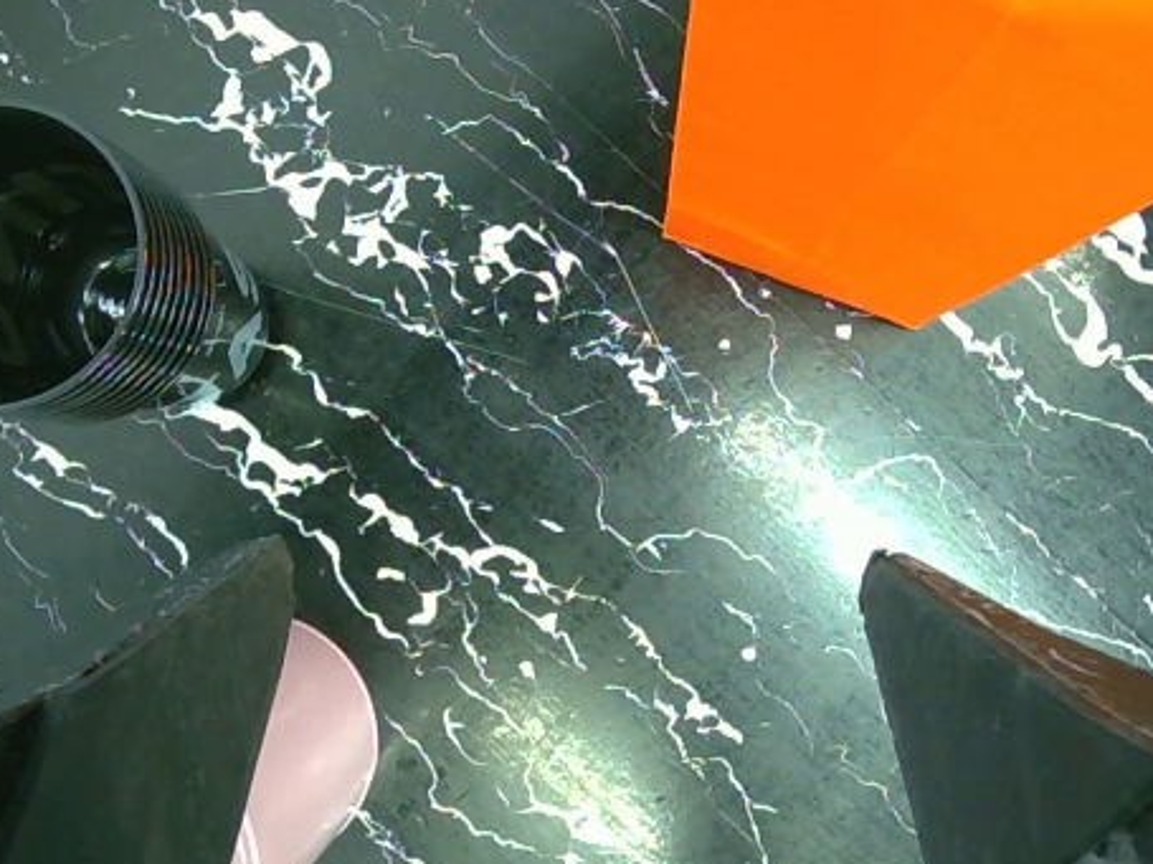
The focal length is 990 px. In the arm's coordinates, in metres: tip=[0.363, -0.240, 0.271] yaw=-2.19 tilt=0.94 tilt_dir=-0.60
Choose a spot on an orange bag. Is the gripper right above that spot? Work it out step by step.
Orange bag: at (936, 87)
Spot straight below the gripper: (602, 537)
Offset right in the image ≈ 0.068 m
Offset up in the image ≈ 0.094 m
Image right, in the arm's axes = (cos(yaw), sin(yaw)) = (cos(-2.19), sin(-2.19)) = (-0.580, -0.814)
Image up, in the arm's axes = (-sin(yaw), cos(yaw)) = (0.814, -0.580)
Move = offset right × image right + offset up × image up = 0.068 × (-0.580, -0.814) + 0.094 × (0.814, -0.580) = (0.037, -0.110) m
Target = tip + move = (0.363, -0.240) + (0.037, -0.110) = (0.400, -0.350) m
Length of the move = √(0.037² + (-0.110)²) = 0.116 m
Lined up (within 0.02 m)? 0.116 ≥ 0.02, so no
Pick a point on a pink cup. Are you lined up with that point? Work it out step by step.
Pink cup: at (318, 758)
Spot straight below the gripper: (602, 537)
Offset right in the image ≈ -0.097 m
Offset up in the image ≈ -0.076 m
Image right, in the arm's axes = (cos(yaw), sin(yaw)) = (cos(-2.19), sin(-2.19)) = (-0.580, -0.814)
Image up, in the arm's axes = (-sin(yaw), cos(yaw)) = (0.814, -0.580)
Move = offset right × image right + offset up × image up = -0.097 × (-0.580, -0.814) + (-0.076) × (0.814, -0.580) = (-0.006, 0.123) m
Target = tip + move = (0.363, -0.240) + (-0.006, 0.123) = (0.357, -0.117) m
Length of the move = √((-0.006)² + 0.123²) = 0.123 m
Lined up (within 0.02 m)? 0.123 ≥ 0.02, so no
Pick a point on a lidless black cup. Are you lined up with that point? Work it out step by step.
Lidless black cup: at (24, 272)
Spot straight below the gripper: (602, 537)
Offset right in the image ≈ -0.200 m
Offset up in the image ≈ 0.092 m
Image right, in the arm's axes = (cos(yaw), sin(yaw)) = (cos(-2.19), sin(-2.19)) = (-0.580, -0.814)
Image up, in the arm's axes = (-sin(yaw), cos(yaw)) = (0.814, -0.580)
Move = offset right × image right + offset up × image up = -0.200 × (-0.580, -0.814) + 0.092 × (0.814, -0.580) = (0.191, 0.109) m
Target = tip + move = (0.363, -0.240) + (0.191, 0.109) = (0.554, -0.131) m
Length of the move = √(0.191² + 0.109²) = 0.220 m
Lined up (within 0.02 m)? 0.220 ≥ 0.02, so no
